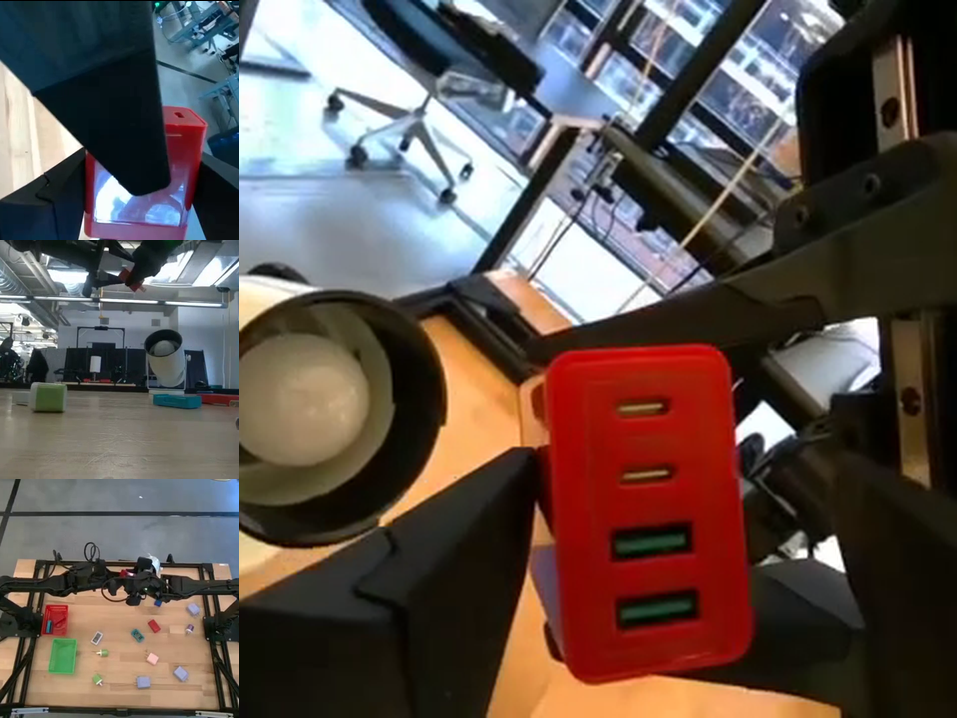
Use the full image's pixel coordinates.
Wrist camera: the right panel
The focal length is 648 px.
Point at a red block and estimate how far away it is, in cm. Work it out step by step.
Pixel: (648, 507)
Edge pixels: (621, 348), (649, 674)
Apparent span = √((649 − 621)² + (674 − 348)²) = 327 px
True span ≈ 4.5 cm
Distance = focal length × true span / apparent span = 648 × 4.5 / 327 = 8.9 cm
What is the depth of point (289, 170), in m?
2.349
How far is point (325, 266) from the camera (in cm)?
208.3
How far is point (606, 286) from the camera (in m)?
3.054
